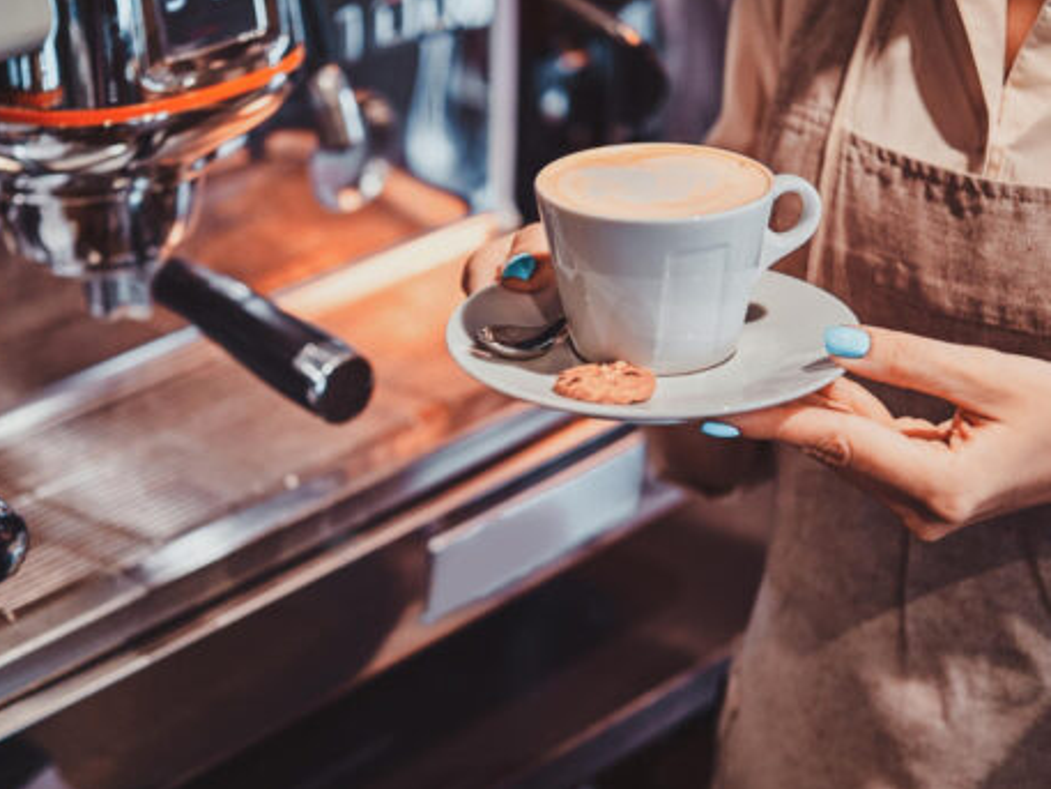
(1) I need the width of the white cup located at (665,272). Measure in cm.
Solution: ~10.0 cm
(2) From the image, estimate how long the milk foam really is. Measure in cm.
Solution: ~9.1 cm
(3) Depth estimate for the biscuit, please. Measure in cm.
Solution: ~93.4 cm
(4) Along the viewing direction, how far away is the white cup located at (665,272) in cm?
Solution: ~92.6 cm
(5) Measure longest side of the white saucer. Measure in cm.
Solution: ~16.1 cm
